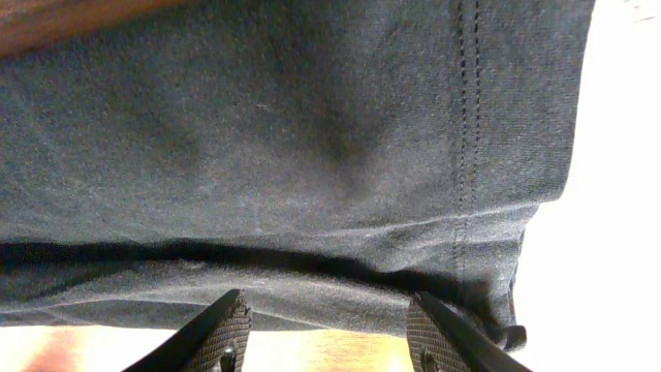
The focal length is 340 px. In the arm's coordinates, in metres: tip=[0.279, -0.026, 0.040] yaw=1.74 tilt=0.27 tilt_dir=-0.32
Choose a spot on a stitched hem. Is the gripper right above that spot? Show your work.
Stitched hem: at (465, 123)
Spot straight below the gripper: (340, 219)
Error right in the image: about 0.034 m
Error up in the image: about 0.041 m
Image right, in the arm's axes = (cos(yaw), sin(yaw)) = (cos(1.74), sin(1.74)) = (-0.168, 0.986)
Image up, in the arm's axes = (-sin(yaw), cos(yaw)) = (-0.986, -0.168)
Move = error right * image right + error up * image up = 0.034 * (-0.168, 0.986) + 0.041 * (-0.986, -0.168) = (-0.046, 0.027) m
Goal = tip + move = (0.279, -0.026) + (-0.046, 0.027) = (0.233, 0.001) m
Distance to move = sqrt((-0.046)^2 + 0.027^2) = 0.053 m
Lined up (within 0.02 m)? 0.053 >= 0.02, so no
